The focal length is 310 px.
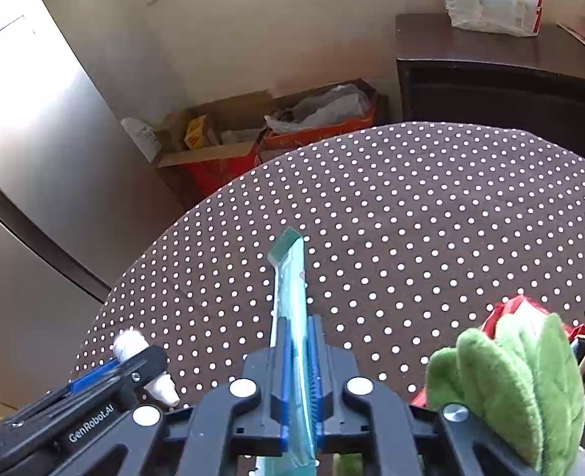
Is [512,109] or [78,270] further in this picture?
[78,270]

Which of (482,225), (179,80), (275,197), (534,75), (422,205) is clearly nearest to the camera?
(482,225)

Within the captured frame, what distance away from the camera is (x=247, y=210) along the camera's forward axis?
0.881 ft

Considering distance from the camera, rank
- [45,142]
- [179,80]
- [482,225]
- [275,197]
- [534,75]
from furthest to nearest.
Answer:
[179,80]
[45,142]
[534,75]
[275,197]
[482,225]

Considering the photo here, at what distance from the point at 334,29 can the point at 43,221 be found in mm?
1078

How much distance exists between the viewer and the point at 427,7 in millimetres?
700

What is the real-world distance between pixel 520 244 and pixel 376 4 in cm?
94.9

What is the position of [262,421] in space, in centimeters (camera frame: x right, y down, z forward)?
(-0.8, 4.7, 7.0)

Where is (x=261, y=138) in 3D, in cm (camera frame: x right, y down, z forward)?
(-11.1, -35.4, 107.3)

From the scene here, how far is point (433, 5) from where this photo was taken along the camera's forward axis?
0.689 m

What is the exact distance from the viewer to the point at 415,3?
2.316 feet

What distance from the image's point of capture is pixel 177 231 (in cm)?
28.7

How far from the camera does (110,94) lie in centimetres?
124.9

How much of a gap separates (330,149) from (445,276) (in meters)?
0.162

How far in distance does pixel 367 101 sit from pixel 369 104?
1.0cm

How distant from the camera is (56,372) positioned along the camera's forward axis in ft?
2.253

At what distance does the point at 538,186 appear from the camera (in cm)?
18.8

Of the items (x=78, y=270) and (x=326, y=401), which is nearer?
(x=326, y=401)

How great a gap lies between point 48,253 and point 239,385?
3.032 feet

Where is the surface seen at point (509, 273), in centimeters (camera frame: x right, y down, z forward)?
(13.6, 2.1, 16.0)

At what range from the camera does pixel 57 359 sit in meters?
0.697

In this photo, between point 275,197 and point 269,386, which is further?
point 275,197

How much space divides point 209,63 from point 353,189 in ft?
3.713
